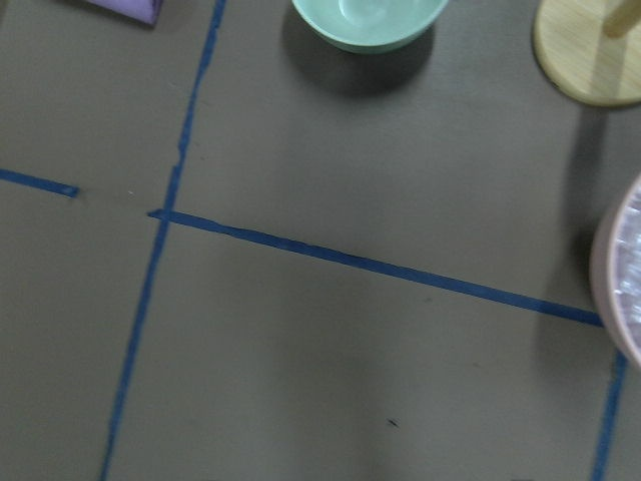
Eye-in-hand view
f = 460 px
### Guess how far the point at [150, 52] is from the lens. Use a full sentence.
The point at [150, 52] lies at roughly 44.1 cm from the camera.

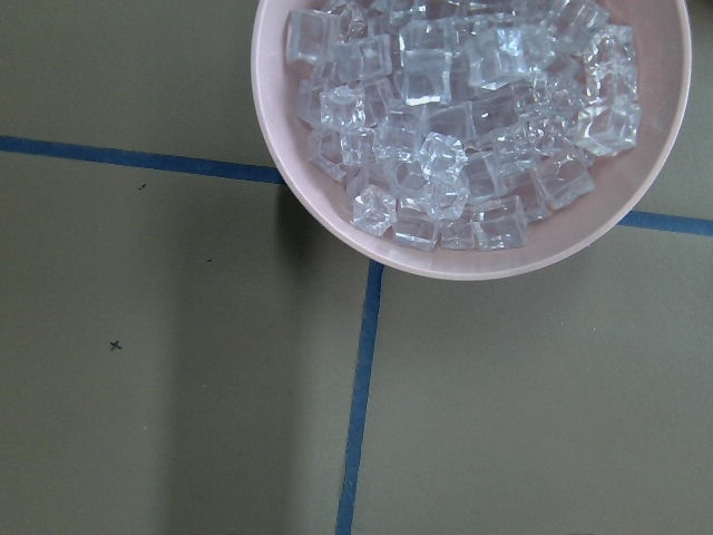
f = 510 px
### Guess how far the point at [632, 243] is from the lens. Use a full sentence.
The point at [632, 243] lies at roughly 33.9 cm from the camera.

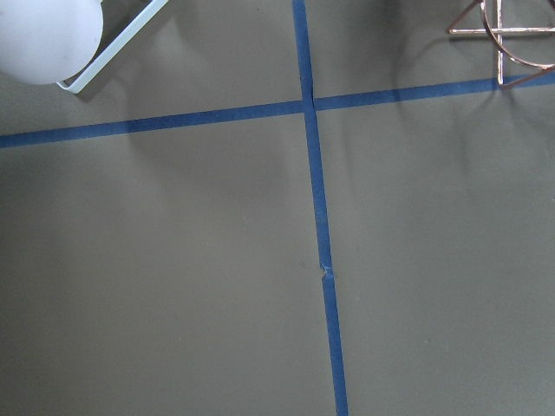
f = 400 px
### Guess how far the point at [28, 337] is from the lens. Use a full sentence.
The point at [28, 337] lies at roughly 33.7 cm from the camera.

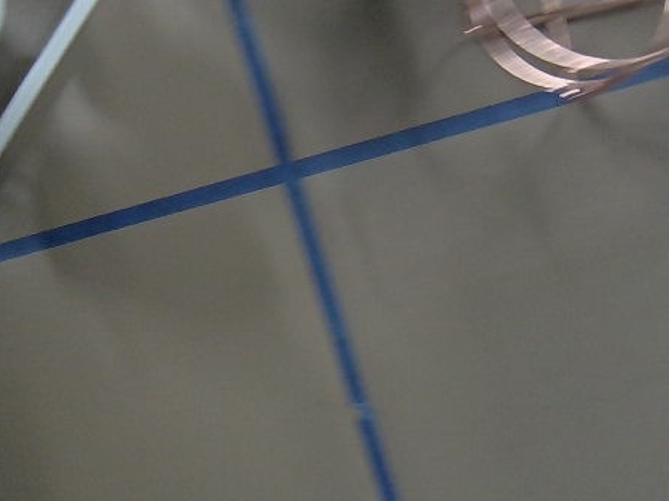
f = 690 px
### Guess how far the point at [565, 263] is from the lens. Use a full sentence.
The point at [565, 263] lies at roughly 35.0 cm from the camera.

